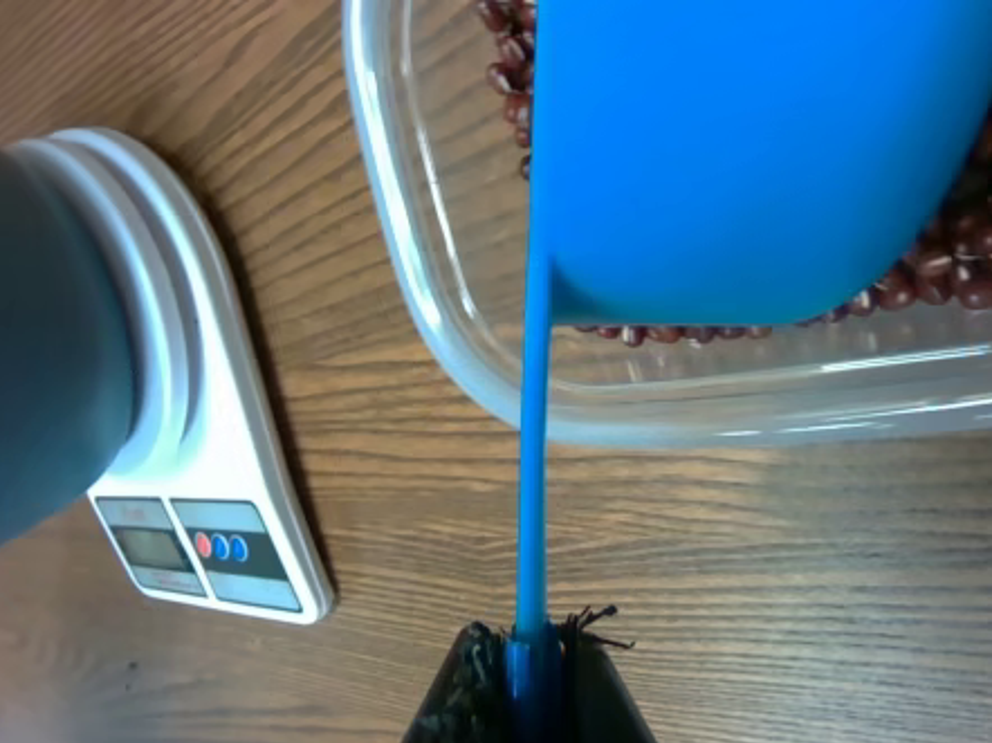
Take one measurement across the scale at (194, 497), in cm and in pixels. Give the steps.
Physical span ≈ 21.6 cm
Edge pixels: (78, 131), (232, 612)
Span in the image = √((232 - 78)² + (612 - 131)²) = 505 px
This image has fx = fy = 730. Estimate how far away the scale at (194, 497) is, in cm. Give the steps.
Distance from the camera = focal length · physical span / span in the image = 730 · 21.6 / 505 = 31.2 cm
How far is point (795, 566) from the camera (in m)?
0.200
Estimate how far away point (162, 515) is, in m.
0.340
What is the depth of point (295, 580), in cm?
30.2
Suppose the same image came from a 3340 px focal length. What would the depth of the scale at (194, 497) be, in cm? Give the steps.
Distance from the camera = focal length · physical span / span in the image = 3340 · 21.6 / 505 = 142.9 cm
